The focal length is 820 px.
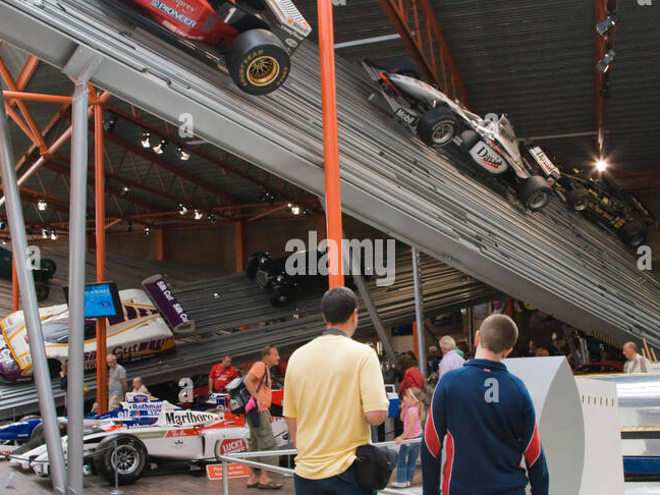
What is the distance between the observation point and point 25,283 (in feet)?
25.6

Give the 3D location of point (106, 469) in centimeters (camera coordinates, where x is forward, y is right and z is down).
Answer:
(1065, -294, 292)

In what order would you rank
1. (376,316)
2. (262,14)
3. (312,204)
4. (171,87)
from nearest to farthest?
(171,87), (262,14), (376,316), (312,204)

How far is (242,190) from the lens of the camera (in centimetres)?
3393

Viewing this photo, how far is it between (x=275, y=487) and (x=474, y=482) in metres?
6.97

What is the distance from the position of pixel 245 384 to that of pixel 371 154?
16.3ft

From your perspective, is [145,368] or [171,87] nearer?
[171,87]

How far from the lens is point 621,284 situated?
18.5 meters

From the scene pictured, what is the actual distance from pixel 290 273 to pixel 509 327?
1773 cm

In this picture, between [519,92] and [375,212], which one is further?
[519,92]

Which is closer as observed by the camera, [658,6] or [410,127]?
[410,127]

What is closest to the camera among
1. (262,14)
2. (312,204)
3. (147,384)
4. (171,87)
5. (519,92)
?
(171,87)

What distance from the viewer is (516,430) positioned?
11.9ft

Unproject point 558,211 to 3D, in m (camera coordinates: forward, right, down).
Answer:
(19.83, 5.52, -0.85)

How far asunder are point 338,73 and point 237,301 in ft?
24.6

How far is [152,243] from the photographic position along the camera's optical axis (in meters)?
37.8

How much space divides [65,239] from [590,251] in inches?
1059

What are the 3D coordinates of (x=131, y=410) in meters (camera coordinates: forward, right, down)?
(11.30, -2.75, 2.28)

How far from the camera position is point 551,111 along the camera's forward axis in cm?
2367

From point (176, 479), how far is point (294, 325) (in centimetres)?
927

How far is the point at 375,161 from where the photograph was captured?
44.1ft

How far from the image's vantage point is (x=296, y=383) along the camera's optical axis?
3.83 metres

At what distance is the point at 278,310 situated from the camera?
2113 cm
